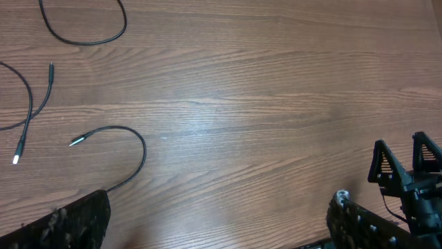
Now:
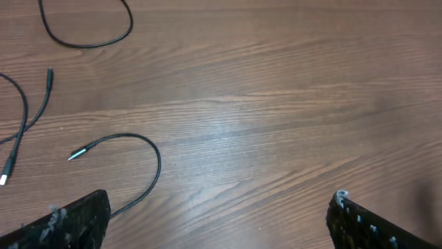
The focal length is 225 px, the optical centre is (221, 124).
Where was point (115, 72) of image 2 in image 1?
[109, 70]
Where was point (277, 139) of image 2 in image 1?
[244, 138]
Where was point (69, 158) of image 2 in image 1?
[70, 144]
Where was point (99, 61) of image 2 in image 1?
[95, 58]
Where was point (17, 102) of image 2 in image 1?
[22, 92]
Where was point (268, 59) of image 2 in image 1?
[245, 67]
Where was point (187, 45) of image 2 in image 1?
[175, 49]
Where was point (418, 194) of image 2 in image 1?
[347, 188]
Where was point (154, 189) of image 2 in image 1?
[139, 173]
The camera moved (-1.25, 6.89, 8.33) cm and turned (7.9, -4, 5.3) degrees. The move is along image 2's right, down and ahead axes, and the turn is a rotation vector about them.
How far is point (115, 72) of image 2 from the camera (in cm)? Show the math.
Match in image 1: (109, 70)
Lens distortion: small
Without the rotation = (109, 70) rotated by (-7.9, 4, -5.3) degrees = (127, 112)
Parallax in y = 112 - 72 = 40 px
Pixels from centre = 112 - 124 = -12 px
Depth = (focal length · move down - pixels from centre · move ahead) / parallax = (225 · 6.89 - (-12) · 8.33) / 40 = (1550.25 - (-99.96)) / 40 = 1650.21 / 40 = 41.3 cm
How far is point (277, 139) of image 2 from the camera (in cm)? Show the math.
Match in image 1: (244, 138)
Lens distortion: small
Without the rotation = (244, 138) rotated by (-7.9, 4, -5.3) degrees = (263, 167)
Parallax in y = 167 - 139 = 28 px
Pixels from centre = 167 - 124 = 43 px
Depth = (focal length · move down - pixels from centre · move ahead) / parallax = (225 · 6.89 - 43 · 8.33) / 28 = (1550.25 - 358.19) / 28 = 1192.06 / 28 = 42.6 cm
